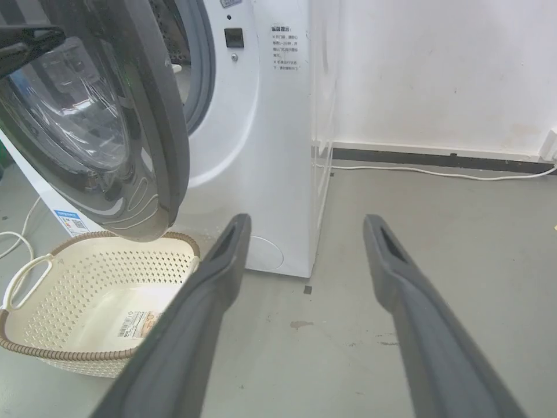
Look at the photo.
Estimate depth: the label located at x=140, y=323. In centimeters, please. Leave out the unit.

59.5

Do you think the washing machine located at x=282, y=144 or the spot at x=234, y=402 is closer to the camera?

washing machine located at x=282, y=144

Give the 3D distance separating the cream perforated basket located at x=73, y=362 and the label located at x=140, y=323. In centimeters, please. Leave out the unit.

17.3

